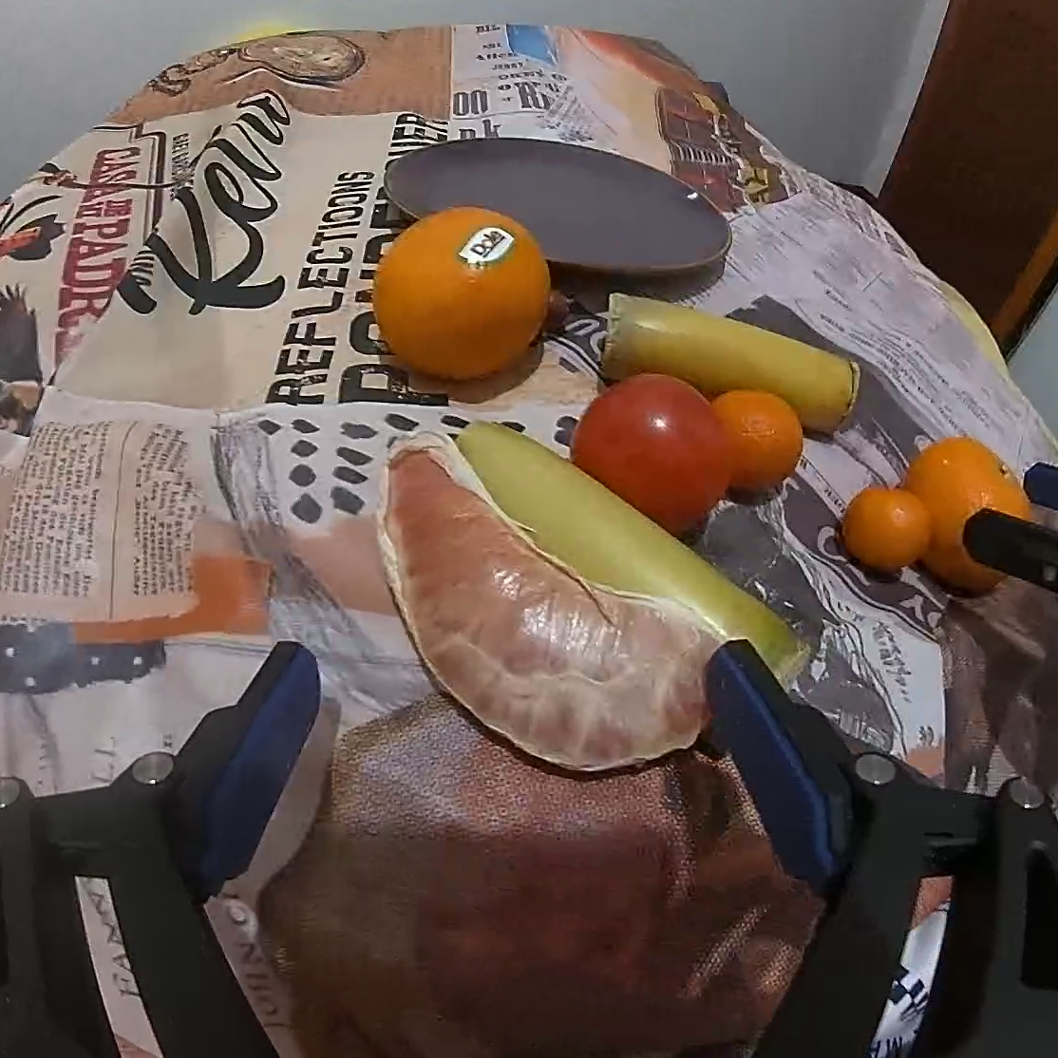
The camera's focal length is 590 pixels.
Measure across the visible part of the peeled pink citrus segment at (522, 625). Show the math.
True size ≈ 4.0 cm
Opposite edges: (464, 707), (564, 567)
Size in pixels = sqrt((564 - 464)^2 + (707 - 567)^2) = 172 px
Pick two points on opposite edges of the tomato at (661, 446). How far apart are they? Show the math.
True size ≈ 4.7 cm
Opposite edges: (596, 399), (725, 492)
Size in pixels = sqrt((725 - 596)^2 + (492 - 399)^2) = 159 px
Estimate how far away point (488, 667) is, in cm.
12.6
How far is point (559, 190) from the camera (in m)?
0.323
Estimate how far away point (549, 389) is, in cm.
22.2
